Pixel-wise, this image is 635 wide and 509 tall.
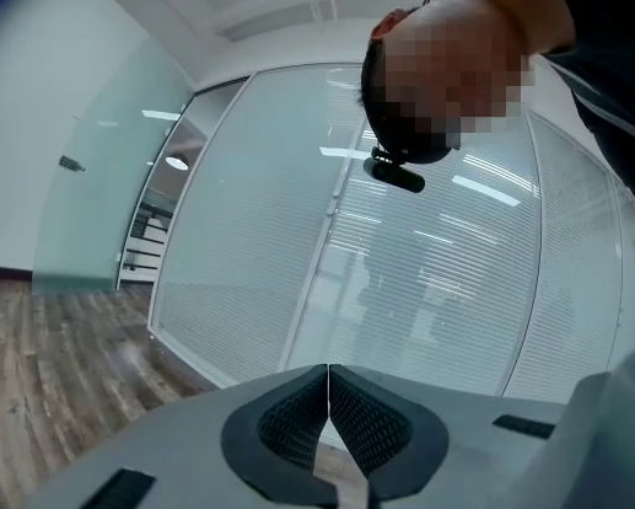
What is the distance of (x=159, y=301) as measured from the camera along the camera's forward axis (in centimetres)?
106.8

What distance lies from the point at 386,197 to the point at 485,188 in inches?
20.12

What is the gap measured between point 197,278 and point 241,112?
1.244m

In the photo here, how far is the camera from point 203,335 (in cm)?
91.2

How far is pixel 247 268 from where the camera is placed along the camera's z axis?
90.3 centimetres

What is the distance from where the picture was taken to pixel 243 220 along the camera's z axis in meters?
0.967

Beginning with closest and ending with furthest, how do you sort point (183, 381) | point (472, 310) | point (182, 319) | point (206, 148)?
point (472, 310), point (183, 381), point (182, 319), point (206, 148)

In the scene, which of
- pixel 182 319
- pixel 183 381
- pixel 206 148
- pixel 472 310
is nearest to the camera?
pixel 472 310

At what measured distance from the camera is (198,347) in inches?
35.84

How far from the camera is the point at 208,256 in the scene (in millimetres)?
995

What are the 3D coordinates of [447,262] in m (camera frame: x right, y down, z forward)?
(0.546, 0.023, 0.679)

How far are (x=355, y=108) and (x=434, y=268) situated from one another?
0.978 meters

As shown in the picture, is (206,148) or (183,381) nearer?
(183,381)

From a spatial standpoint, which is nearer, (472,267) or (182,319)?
(472,267)

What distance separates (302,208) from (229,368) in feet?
3.008

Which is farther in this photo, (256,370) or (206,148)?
(206,148)

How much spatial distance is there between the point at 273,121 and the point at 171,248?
1.088 meters

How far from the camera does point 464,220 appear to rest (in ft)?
2.264

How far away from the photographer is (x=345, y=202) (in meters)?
0.837

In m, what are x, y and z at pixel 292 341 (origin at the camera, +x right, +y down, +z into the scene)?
(-0.114, 0.387, 0.772)

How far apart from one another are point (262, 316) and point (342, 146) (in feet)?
3.080

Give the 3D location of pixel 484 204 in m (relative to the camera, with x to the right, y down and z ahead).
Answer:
(0.770, -0.254, 0.678)

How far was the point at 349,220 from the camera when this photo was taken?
0.816m
